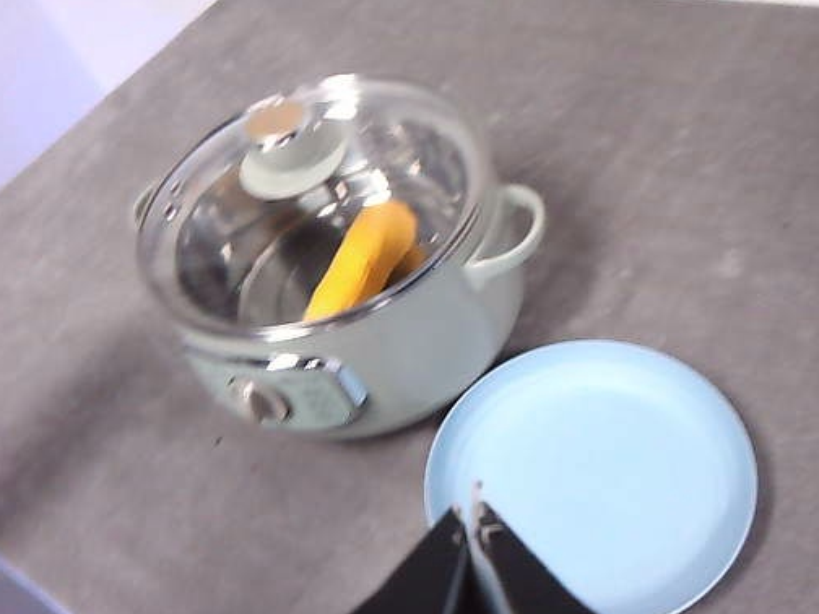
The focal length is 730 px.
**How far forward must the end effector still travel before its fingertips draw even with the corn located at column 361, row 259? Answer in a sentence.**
Along the tool axis, the corn located at column 361, row 259 sits beyond the tool tip by 369 millimeters.

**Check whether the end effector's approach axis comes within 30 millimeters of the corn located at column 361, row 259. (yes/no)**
No

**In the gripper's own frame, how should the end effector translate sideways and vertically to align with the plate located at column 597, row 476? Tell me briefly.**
You'd move 80 millimeters right and 150 millimeters down.

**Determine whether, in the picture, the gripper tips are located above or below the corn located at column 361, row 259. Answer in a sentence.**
In the picture, the gripper tips are below the corn located at column 361, row 259.

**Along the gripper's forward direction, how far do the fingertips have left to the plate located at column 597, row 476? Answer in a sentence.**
For the fingertips to be even with the plate located at column 597, row 476, the arm must advance 294 millimeters.

